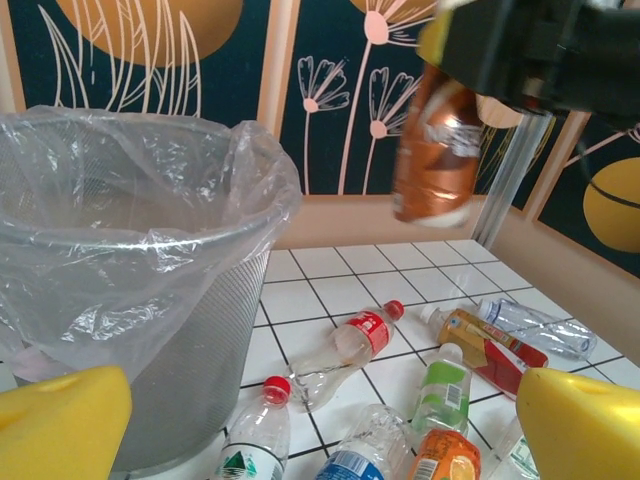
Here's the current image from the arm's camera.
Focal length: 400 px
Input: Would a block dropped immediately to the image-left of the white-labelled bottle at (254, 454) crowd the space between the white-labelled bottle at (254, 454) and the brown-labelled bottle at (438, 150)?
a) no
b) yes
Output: a) no
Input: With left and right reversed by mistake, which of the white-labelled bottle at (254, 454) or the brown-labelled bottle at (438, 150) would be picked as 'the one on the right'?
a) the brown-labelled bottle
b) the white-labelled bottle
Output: b) the white-labelled bottle
